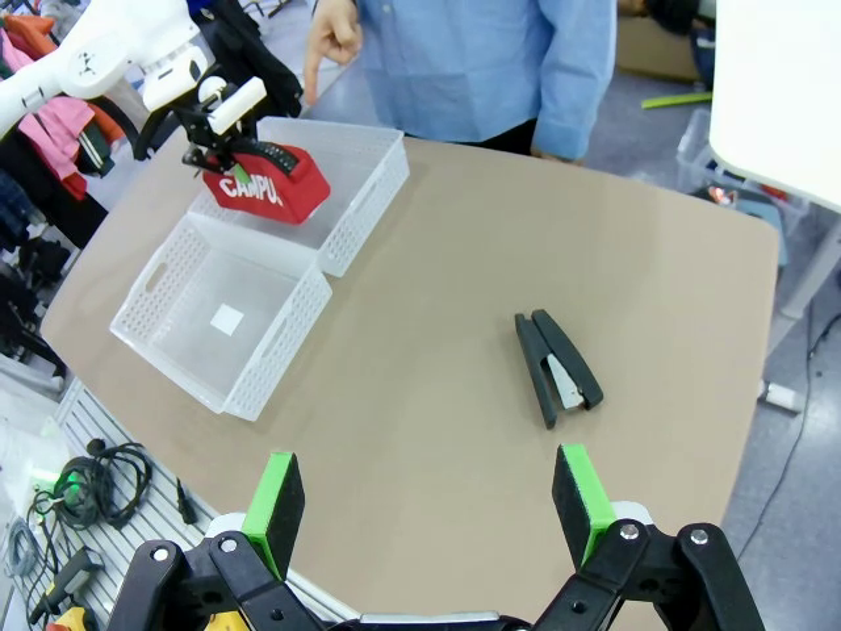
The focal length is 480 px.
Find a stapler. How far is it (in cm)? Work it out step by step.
Location: (549, 354)
Edges: (530, 372), (580, 356)
Span in pixels = sqrt((580 - 530)^2 + (372 - 356)^2) = 52 px
Real span: about 5.3 cm
Depth = focal length * real span / span in pixels = 480 * 5.3 / 52 = 48.9 cm
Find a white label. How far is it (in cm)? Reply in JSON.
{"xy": [226, 321], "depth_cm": 63.4}
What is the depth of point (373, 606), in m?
0.415
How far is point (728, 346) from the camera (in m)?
0.435
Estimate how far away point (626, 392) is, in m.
0.448
